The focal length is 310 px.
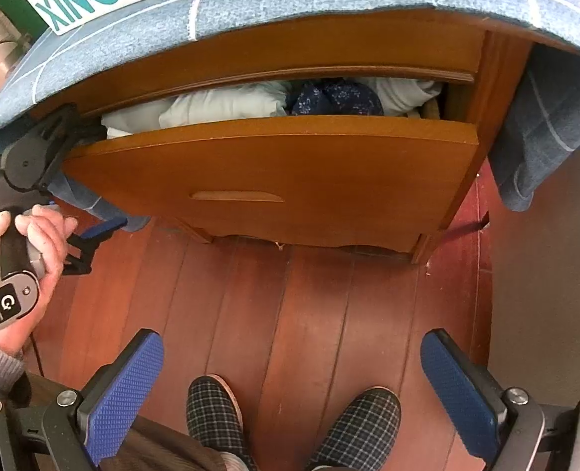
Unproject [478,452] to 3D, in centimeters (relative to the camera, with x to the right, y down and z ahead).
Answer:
(5.0, 5.7, 5.4)

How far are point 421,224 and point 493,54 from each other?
18.5cm

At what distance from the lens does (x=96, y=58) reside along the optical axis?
0.10m

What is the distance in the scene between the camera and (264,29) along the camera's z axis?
141 mm

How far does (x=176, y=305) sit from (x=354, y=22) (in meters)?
0.58

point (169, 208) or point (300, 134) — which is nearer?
point (300, 134)

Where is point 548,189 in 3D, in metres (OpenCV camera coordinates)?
(0.236, -0.044, 0.203)

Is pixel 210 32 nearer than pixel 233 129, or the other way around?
pixel 210 32

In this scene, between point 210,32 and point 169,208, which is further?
point 169,208

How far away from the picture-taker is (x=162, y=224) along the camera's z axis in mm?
669

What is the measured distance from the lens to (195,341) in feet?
1.79

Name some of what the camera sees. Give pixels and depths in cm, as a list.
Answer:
- small orange-brown wooden bedside cabinet (275, 183): 23.9 cm
- blue checked cloth (245, 3): 8.3 cm

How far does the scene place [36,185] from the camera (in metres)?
0.20

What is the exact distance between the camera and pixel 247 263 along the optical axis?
579 millimetres

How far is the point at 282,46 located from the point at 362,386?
47.9 centimetres

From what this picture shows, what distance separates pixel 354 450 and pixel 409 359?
18.1cm

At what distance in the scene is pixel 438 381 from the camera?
85 mm

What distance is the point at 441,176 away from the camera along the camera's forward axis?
0.596 ft
